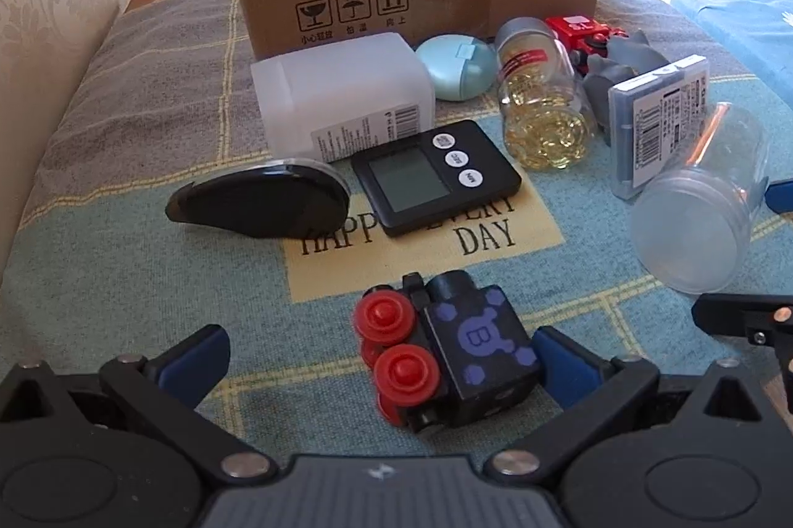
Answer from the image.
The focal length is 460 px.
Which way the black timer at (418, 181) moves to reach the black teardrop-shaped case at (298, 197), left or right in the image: left.
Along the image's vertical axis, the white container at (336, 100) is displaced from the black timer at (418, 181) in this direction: up.
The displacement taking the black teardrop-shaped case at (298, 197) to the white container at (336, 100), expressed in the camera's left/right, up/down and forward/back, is 1.3 centimetres to the right, 4.6 centimetres up and 2.2 centimetres forward.
